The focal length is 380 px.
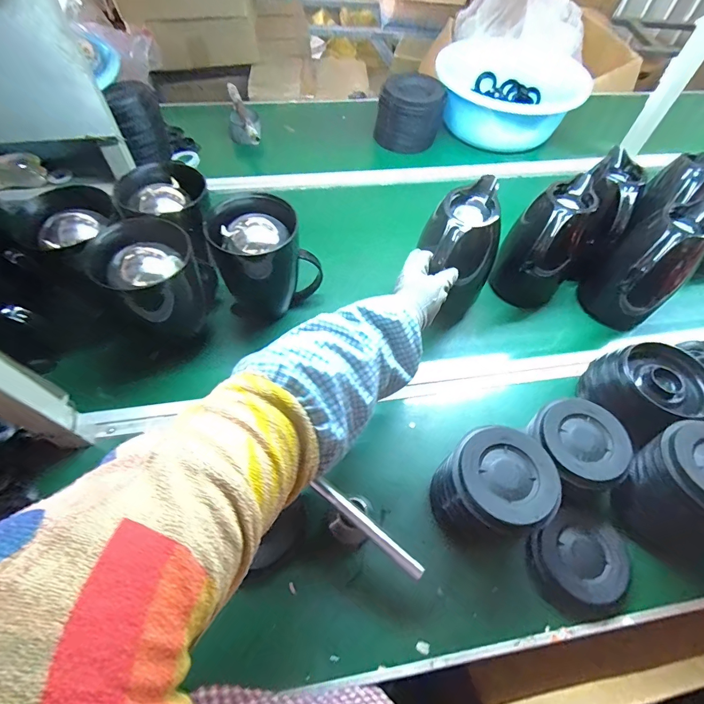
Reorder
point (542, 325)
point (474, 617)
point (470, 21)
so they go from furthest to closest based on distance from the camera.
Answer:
point (470, 21)
point (542, 325)
point (474, 617)

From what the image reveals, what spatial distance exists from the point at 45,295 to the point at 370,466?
518 mm

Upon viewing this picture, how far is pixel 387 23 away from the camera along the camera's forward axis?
2.17 meters

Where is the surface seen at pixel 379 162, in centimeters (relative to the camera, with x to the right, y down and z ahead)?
(7.7, -53.0, 107.5)

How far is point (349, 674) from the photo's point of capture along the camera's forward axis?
43.5 cm

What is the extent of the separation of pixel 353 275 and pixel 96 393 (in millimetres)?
613

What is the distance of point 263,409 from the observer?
29.0 cm

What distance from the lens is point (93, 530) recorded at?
0.562 feet

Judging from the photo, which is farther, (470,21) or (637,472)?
(470,21)

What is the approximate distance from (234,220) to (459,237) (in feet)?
1.06

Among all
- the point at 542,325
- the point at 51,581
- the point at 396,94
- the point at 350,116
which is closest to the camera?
the point at 51,581

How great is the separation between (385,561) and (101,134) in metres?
0.90

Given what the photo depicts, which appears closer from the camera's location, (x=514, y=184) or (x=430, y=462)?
(x=430, y=462)

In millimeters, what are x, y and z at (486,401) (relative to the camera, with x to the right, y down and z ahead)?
(219, 81, 627)

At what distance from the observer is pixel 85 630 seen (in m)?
0.15

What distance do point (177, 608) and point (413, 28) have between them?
277.3cm

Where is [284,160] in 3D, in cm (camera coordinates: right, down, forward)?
(-18.2, -52.0, 104.3)

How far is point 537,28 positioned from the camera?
1412mm

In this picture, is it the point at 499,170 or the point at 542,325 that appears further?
the point at 499,170

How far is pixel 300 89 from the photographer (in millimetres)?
1311

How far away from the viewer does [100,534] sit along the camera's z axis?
0.17m

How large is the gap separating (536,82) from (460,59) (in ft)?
0.73

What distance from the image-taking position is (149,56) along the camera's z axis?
1178mm
